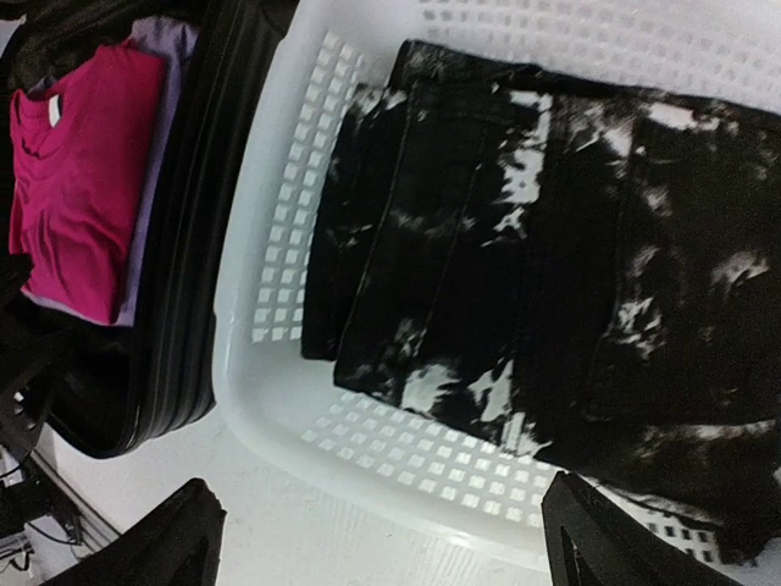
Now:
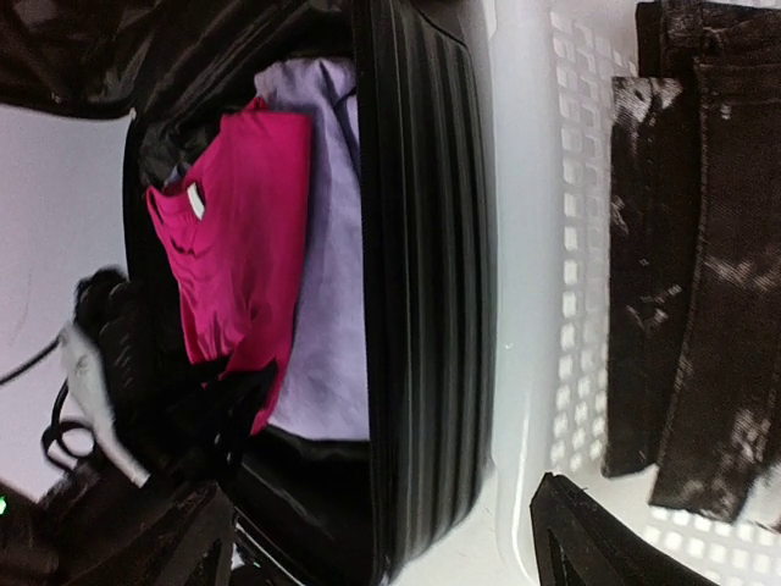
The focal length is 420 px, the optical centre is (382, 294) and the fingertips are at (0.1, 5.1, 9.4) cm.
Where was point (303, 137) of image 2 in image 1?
[156, 78]
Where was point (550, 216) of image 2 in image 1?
[277, 155]
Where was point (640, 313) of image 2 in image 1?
[337, 236]
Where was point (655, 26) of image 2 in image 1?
[405, 56]
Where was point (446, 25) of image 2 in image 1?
[283, 23]
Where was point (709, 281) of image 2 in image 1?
[391, 225]
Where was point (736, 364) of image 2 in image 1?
[404, 285]
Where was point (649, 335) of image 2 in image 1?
[342, 253]
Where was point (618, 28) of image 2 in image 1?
[379, 54]
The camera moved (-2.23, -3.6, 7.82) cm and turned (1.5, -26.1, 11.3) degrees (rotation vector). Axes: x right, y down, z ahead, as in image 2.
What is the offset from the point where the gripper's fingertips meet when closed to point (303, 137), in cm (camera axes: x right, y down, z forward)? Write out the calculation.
Match in image 1: (156, 78)
Lens distortion: too large to triangulate
Depth ≈ 20.0 cm
Right of the camera ≈ -4.0 cm
Down from the camera ≈ -7.9 cm
From the fingertips = (right, down, depth) - fingertips = (-4.0, -7.9, 20.0) - (0.1, 5.1, 9.4) = (-4.1, -13.0, 10.6) cm
Between the fingers? no
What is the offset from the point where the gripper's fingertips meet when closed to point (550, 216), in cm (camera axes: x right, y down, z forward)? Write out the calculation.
Match in image 1: (277, 155)
Lens distortion: too large to triangulate
Depth ≈ 11.6 cm
Right of the camera ≈ 5.0 cm
Down from the camera ≈ -2.3 cm
From the fingertips = (right, down, depth) - fingertips = (5.0, -2.3, 11.6) - (0.1, 5.1, 9.4) = (4.9, -7.4, 2.2) cm
Between the fingers? no
